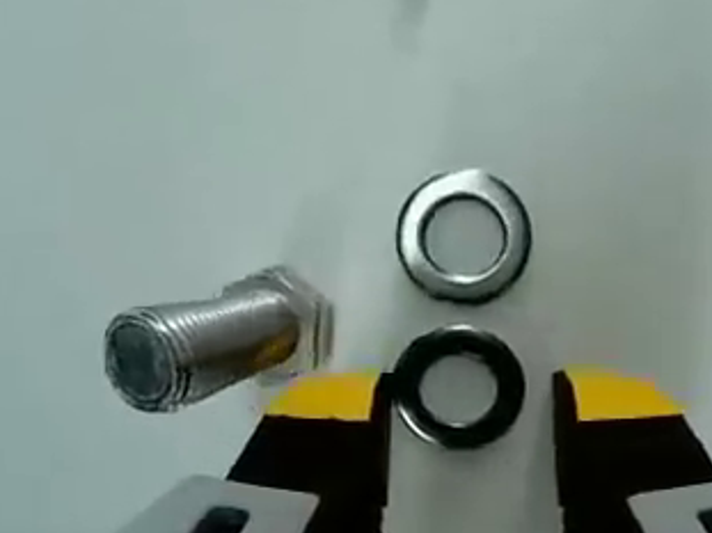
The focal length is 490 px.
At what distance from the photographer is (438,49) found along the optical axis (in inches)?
5.38

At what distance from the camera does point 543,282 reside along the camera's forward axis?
5.19 inches

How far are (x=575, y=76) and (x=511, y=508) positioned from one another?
0.139 m

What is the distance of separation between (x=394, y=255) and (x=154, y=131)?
0.097m

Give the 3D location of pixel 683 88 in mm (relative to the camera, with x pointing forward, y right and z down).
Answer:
(119, 102, -53)

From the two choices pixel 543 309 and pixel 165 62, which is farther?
pixel 165 62

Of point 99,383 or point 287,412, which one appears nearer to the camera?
point 287,412

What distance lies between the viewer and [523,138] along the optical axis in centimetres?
13.2

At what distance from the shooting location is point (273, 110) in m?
0.150

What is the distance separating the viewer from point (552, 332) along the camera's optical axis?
5.19 inches

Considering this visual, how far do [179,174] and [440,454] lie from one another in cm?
12.3

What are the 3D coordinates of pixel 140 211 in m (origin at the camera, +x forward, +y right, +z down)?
(0.163, -0.078, -0.016)

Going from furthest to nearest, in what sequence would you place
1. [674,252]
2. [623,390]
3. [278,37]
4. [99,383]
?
[99,383] → [278,37] → [674,252] → [623,390]

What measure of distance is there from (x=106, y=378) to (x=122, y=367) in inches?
4.27

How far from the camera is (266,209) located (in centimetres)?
15.0

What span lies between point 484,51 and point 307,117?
0.194 feet

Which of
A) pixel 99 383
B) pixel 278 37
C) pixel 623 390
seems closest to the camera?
pixel 623 390

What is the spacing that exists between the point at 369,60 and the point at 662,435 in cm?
13.1

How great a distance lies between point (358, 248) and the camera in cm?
14.4

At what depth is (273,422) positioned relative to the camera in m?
0.099

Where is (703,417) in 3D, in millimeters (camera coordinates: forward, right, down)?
(122, 105, 56)

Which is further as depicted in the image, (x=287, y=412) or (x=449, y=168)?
(x=449, y=168)

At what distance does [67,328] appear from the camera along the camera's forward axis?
0.174 meters
